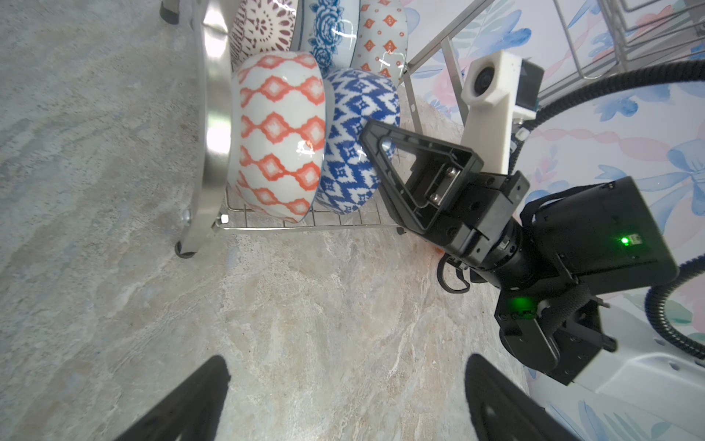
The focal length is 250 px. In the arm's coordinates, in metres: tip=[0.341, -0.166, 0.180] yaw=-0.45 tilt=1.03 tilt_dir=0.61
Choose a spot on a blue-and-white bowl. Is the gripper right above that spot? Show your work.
Blue-and-white bowl: pixel (365, 97)
Going straight down, the gripper lands at: (227, 345)
Gap right in the picture ≈ 0.023 m
Gap up in the picture ≈ 0.152 m
Picture right, in the arm's axes = (cos(yaw), sin(yaw)) = (cos(-0.45), sin(-0.45)) = (0.900, -0.435)
Picture up, in the arm's axes = (-sin(yaw), cos(yaw)) = (0.435, 0.900)
Move = gap right * picture right + gap up * picture up = 0.023 * (0.900, -0.435) + 0.152 * (0.435, 0.900) = (0.087, 0.127) m
Goal = tip + move = (0.341, -0.166) + (0.087, 0.127) = (0.428, -0.039) m
Length of the move = sqrt(0.087^2 + 0.127^2) = 0.154 m
Lined up (within 0.02 m)? 0.154 >= 0.02, so no
